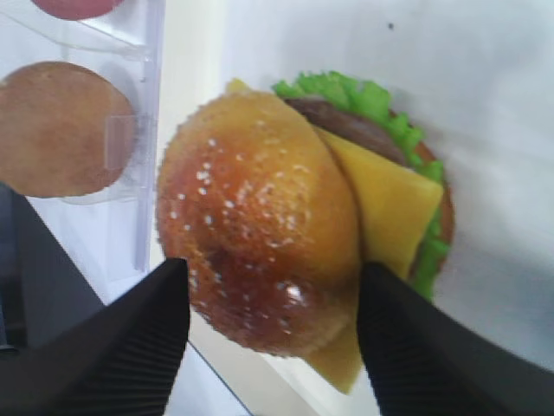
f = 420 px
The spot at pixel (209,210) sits 12.7 cm from the camera.
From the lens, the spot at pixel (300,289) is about 11.8 cm away.
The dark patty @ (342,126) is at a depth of 13.1 cm.
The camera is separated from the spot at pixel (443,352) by 7.3 cm.
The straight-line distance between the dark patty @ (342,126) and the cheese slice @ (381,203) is 2.8 cm.
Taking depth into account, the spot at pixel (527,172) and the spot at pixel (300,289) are 8.1 cm apart.
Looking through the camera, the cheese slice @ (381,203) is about 11.9 cm away.
